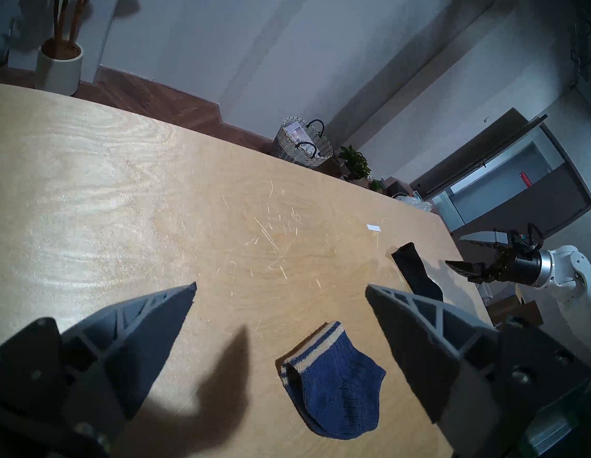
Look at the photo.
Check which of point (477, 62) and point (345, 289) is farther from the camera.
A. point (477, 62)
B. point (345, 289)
A
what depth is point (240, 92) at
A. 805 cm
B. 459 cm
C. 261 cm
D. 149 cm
D
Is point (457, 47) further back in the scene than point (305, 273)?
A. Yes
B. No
A
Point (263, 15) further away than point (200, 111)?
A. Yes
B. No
B
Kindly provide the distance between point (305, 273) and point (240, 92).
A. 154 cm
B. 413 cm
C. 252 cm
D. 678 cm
A
